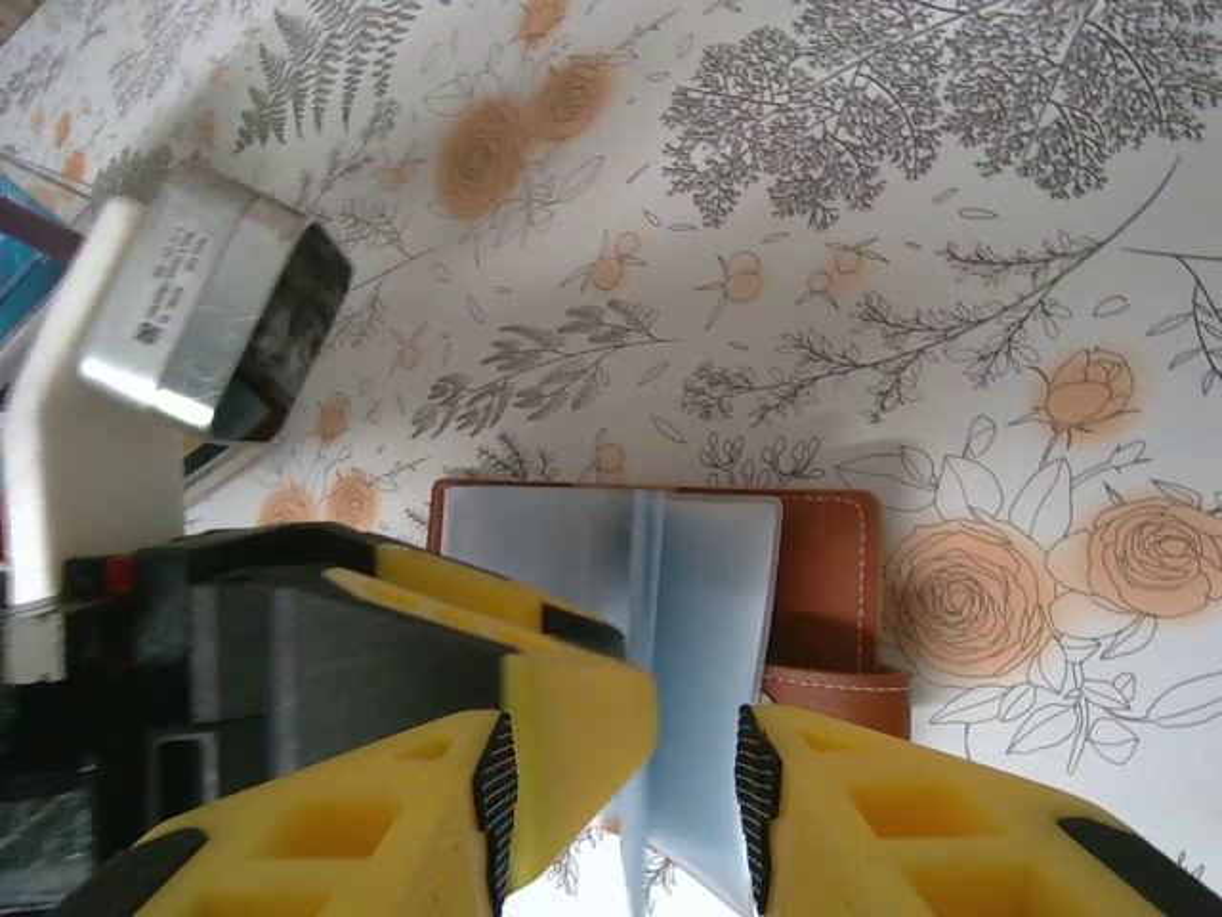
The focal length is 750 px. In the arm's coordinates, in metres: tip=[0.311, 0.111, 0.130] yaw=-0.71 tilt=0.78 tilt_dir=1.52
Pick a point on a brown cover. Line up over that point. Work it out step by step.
Brown cover: at (825, 669)
Spot straight below the gripper: (843, 657)
Gap right in the image ≈ -0.005 m
Gap up in the image ≈ -0.004 m
Image right, in the arm's axes = (cos(yaw), sin(yaw)) = (cos(-0.71), sin(-0.71)) = (0.758, -0.652)
Image up, in the arm's axes = (-sin(yaw), cos(yaw)) = (0.652, 0.758)
Move = gap right × image right + gap up × image up = -0.005 × (0.758, -0.652) + (-0.004) × (0.652, 0.758) = (-0.006, 0.000) m
New position = tip + move = (0.311, 0.111) + (-0.006, 0.000) = (0.305, 0.111) m
Distance to move = √((-0.006)² + 0.000²) = 0.006 m
Lined up before the move (within 0.02 m)? 0.006 < 0.02, so yes
